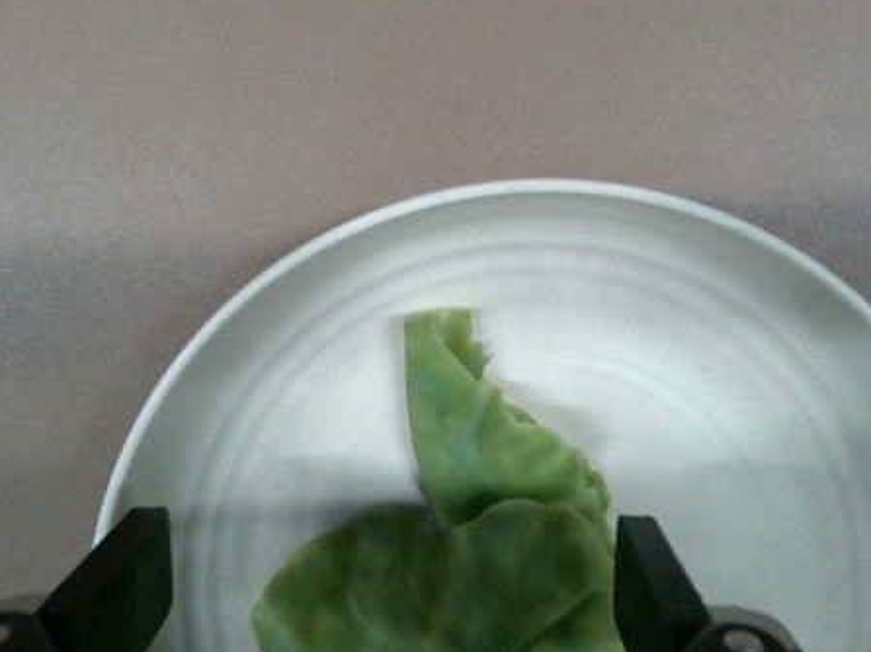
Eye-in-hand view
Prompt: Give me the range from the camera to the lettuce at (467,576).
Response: 168mm

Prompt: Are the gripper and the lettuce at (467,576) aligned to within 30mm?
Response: yes

